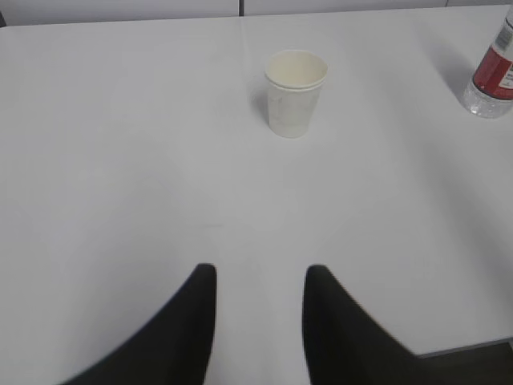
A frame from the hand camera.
With the camera looking straight north, which compass direction, west or east, leads from the bottle seen at (489, 91) toward the cup seen at (296, 72)? west
With pixel x growing to the right, is the x of the cup seen at (296, 72) minus the x of the bottle seen at (489, 91) positive or negative? negative
